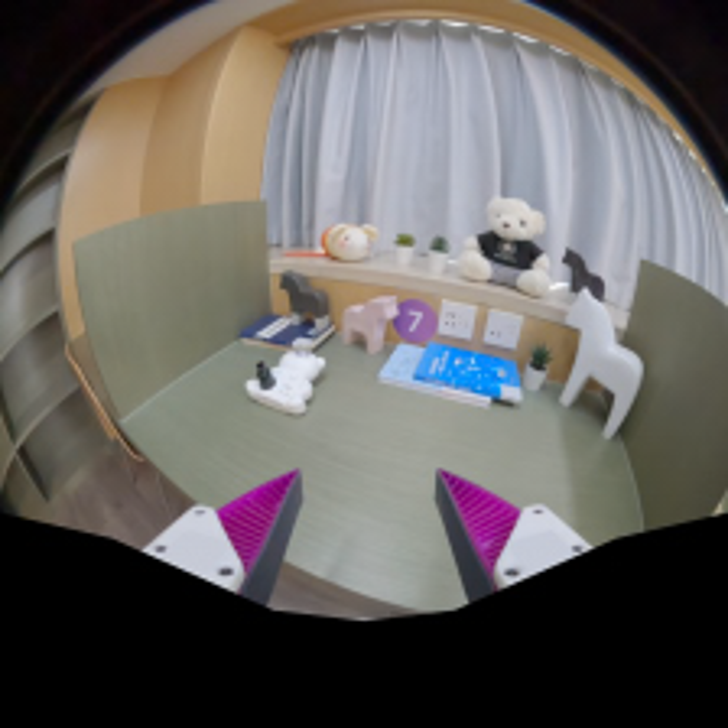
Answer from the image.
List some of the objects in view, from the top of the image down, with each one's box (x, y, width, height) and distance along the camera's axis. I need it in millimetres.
- plush toy: [458, 198, 91, 101], 609 mm
- plush toy: [322, 224, 55, 39], 738 mm
- small potted plant: [396, 234, 20, 32], 764 mm
- small potted plant: [429, 237, 19, 36], 692 mm
- black horse figurine: [562, 247, 42, 55], 539 mm
- black horse figurine: [280, 270, 48, 58], 730 mm
- pink horse figurine: [341, 296, 59, 58], 677 mm
- white wall socket: [439, 299, 39, 42], 665 mm
- white wall socket: [484, 309, 39, 39], 628 mm
- dark blue book: [240, 315, 95, 33], 759 mm
- blue book: [416, 341, 107, 62], 626 mm
- small potted plant: [523, 344, 29, 46], 567 mm
- light blue book: [377, 344, 114, 62], 644 mm

